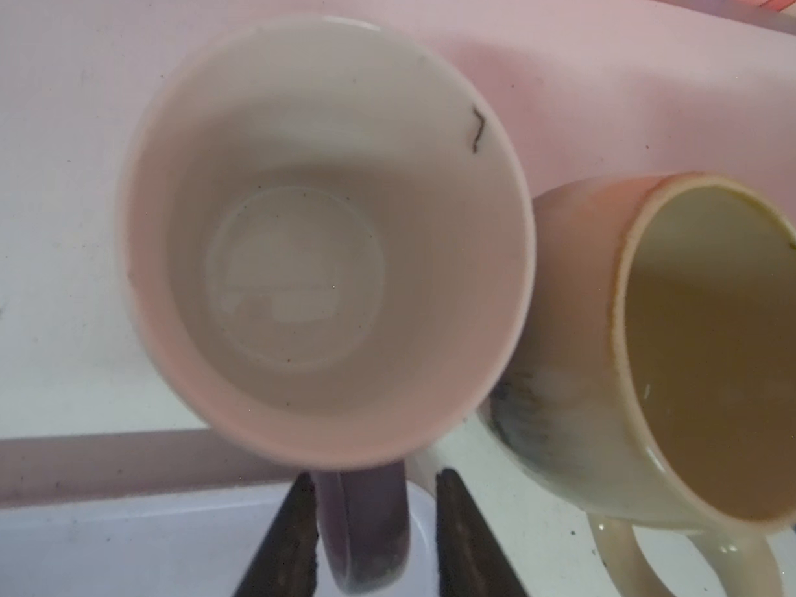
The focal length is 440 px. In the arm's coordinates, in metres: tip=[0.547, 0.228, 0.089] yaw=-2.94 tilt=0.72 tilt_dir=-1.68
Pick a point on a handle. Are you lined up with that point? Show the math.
Handle: at (365, 540)
Going straight down, the gripper lands at: (363, 495)
Gap right in the picture ≈ -0.001 m
Gap up in the picture ≈ -0.006 m
Picture right, in the arm's axes = (cos(yaw), sin(yaw)) = (cos(-2.94), sin(-2.94)) = (-0.980, -0.200)
Picture up, in the arm's axes = (-sin(yaw), cos(yaw)) = (0.200, -0.980)
Move = gap right × picture right + gap up × picture up = -0.001 × (-0.980, -0.200) + (-0.006) × (0.200, -0.980) = (0.000, 0.006) m
Goal = tip + move = (0.547, 0.228) + (0.000, 0.006) = (0.547, 0.234) m
Length of the move = √(0.000² + 0.006²) = 0.006 m
Lined up (within 0.02 m)? 0.006 < 0.02, so yes
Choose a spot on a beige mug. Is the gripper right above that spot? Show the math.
Beige mug: at (715, 344)
Going straight down, the gripper lands at: (363, 495)
Gap right in the picture ≈ 0.127 m
Gap up in the picture ≈ 0.029 m
Picture right, in the arm's axes = (cos(yaw), sin(yaw)) = (cos(-2.94), sin(-2.94)) = (-0.980, -0.200)
Picture up, in the arm's axes = (-sin(yaw), cos(yaw)) = (0.200, -0.980)
Move = gap right × picture right + gap up × picture up = 0.127 × (-0.980, -0.200) + 0.029 × (0.200, -0.980) = (-0.119, -0.054) m
Goal = tip + move = (0.547, 0.228) + (-0.119, -0.054) = (0.428, 0.174) m
Length of the move = √((-0.119)² + (-0.054)²) = 0.131 m
Lined up (within 0.02 m)? 0.131 ≥ 0.02, so no
